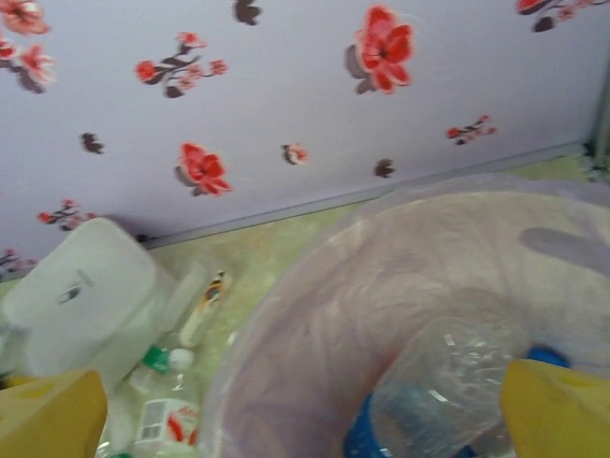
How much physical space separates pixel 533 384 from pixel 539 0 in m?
0.538

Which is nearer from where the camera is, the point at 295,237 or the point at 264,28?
the point at 264,28

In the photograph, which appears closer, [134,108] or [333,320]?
[333,320]

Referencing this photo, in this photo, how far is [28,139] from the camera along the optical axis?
63.4 centimetres

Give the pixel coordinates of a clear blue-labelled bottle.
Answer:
(441,404)

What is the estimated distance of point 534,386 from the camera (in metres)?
0.082

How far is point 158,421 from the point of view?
19.43 inches

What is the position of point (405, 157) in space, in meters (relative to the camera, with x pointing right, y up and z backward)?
(0.157, 0.112, -0.658)

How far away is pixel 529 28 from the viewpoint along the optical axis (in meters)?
0.501

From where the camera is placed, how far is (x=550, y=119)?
0.601 metres

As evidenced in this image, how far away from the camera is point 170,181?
701mm

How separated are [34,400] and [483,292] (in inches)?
11.31

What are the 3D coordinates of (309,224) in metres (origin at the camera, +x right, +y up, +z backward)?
(0.007, 0.008, -0.687)

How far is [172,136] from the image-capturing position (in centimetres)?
62.7

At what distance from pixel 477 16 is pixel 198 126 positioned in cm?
39.6

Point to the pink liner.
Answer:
[302, 287]

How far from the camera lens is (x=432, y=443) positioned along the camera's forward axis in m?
0.265

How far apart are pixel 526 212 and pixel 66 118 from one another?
62.0 cm
